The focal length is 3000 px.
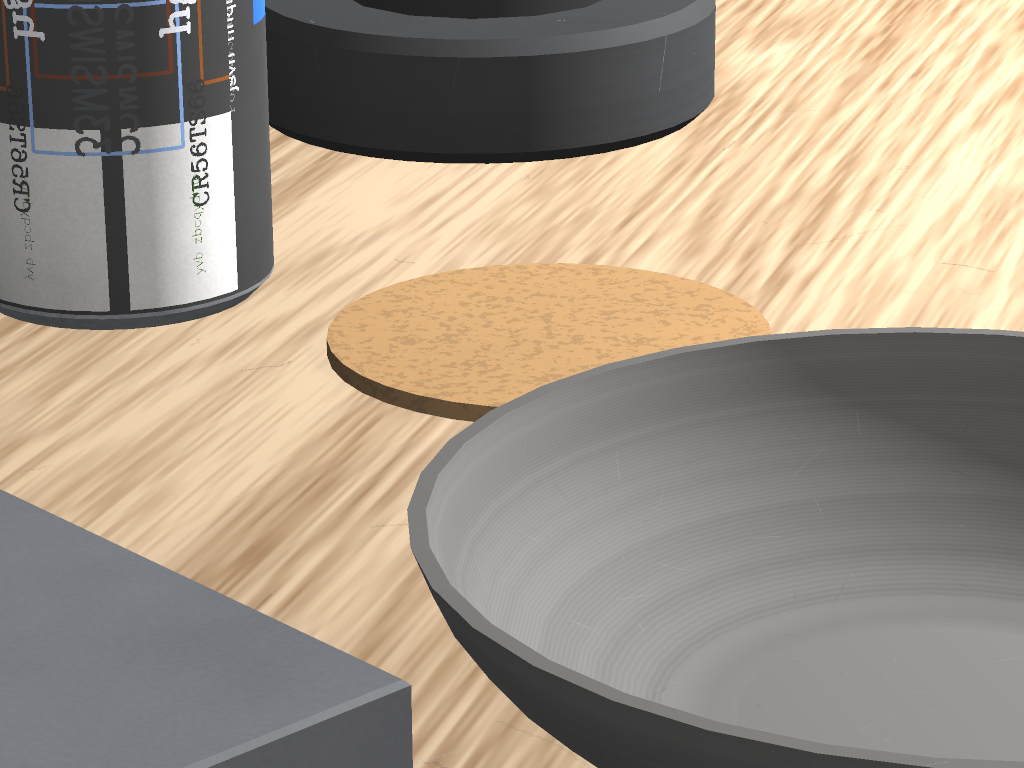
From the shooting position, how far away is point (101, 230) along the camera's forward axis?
2.247 ft

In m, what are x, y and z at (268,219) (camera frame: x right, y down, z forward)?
(-0.058, -0.039, 0.717)

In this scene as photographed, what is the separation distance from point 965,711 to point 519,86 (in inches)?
13.92

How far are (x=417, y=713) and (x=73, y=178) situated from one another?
0.712 feet

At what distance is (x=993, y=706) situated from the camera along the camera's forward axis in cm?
50.1

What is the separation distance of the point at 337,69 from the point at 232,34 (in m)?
0.141

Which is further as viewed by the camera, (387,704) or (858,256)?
(858,256)

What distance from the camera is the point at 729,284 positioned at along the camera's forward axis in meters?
0.726

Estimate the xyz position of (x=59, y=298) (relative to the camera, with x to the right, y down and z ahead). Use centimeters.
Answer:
(-10.4, -2.0, 69.2)

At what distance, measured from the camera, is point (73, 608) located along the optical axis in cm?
39.6

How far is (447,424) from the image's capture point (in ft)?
2.093

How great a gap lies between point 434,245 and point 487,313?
0.221ft

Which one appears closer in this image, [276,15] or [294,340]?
[294,340]

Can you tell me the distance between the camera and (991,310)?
27.82 inches

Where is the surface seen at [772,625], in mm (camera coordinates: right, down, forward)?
(46, 43, 531)

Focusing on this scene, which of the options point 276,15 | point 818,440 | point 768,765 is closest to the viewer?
point 768,765

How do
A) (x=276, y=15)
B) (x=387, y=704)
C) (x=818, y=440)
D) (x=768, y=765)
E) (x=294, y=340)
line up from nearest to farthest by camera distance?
(x=387, y=704) < (x=768, y=765) < (x=818, y=440) < (x=294, y=340) < (x=276, y=15)

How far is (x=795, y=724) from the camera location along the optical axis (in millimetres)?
495

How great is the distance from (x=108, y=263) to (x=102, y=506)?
0.347 feet

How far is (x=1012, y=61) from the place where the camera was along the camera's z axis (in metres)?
0.933

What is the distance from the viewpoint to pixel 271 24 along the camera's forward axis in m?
0.846

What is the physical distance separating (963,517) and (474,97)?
29.8 centimetres

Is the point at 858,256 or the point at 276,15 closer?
the point at 858,256
